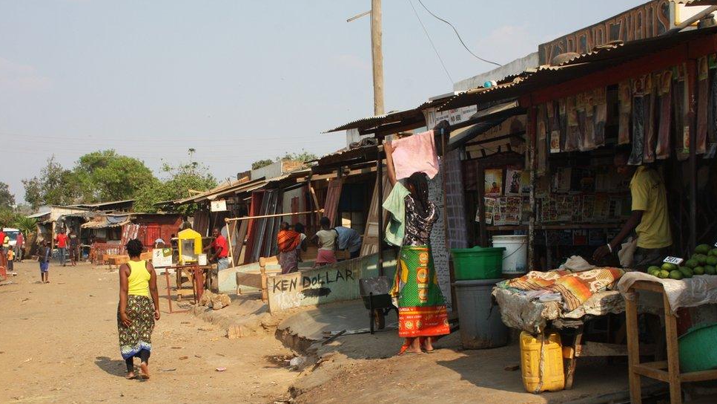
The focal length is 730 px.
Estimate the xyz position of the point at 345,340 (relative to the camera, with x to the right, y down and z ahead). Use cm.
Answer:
(-17, 186, 976)

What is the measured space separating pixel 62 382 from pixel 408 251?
16.1ft

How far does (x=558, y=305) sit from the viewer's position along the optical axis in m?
5.71

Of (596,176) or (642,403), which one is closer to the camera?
(642,403)

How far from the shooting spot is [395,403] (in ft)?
20.9

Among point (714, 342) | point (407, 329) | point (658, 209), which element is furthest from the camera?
point (407, 329)

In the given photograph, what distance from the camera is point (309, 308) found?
12.6 meters

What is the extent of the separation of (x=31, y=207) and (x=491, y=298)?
78.4 m

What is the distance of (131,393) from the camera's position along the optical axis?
339 inches

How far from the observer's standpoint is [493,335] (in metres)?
7.77

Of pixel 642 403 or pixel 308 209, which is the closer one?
pixel 642 403

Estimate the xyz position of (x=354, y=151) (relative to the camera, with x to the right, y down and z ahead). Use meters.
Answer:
(-0.06, -0.82, 11.92)

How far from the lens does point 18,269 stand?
38127mm

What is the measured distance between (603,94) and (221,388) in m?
5.58

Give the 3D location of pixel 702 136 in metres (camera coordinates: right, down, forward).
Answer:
(2.74, -0.52, 5.79)

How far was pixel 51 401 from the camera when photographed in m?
8.31

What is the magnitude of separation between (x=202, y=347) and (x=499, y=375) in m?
6.73

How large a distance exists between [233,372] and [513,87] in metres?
5.40

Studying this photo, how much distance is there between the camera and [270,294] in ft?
40.9

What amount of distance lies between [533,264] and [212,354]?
18.4 feet

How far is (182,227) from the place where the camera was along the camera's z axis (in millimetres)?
25131

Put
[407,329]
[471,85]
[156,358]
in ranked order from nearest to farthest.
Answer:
1. [407,329]
2. [156,358]
3. [471,85]

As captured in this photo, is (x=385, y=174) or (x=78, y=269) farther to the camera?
(x=78, y=269)
